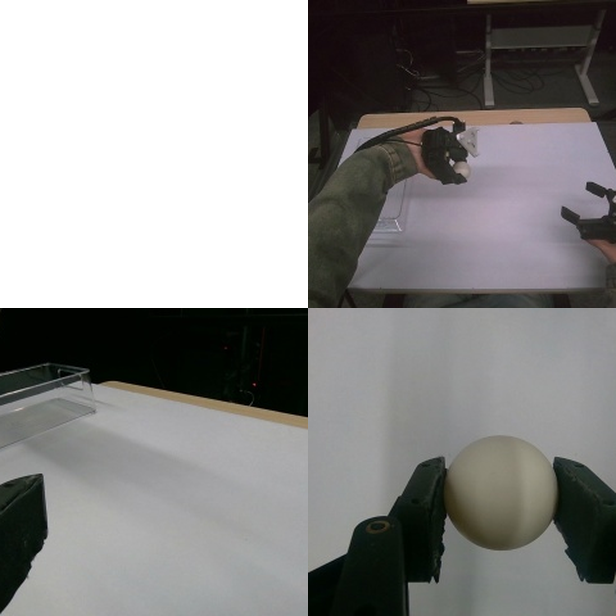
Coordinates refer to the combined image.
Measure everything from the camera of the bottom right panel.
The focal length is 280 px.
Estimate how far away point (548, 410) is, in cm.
27.7
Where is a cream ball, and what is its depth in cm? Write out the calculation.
Position in the image: (501, 494)
Edges: (444, 492), (557, 492)
Span in the image = 557 − 444 = 113 px
Actual span ≈ 3.3 cm
Distance = focal length × actual span / span in the image = 280 × 3.3 / 113 = 8.2 cm
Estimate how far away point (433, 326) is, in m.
0.308
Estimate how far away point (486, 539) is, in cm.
8.0
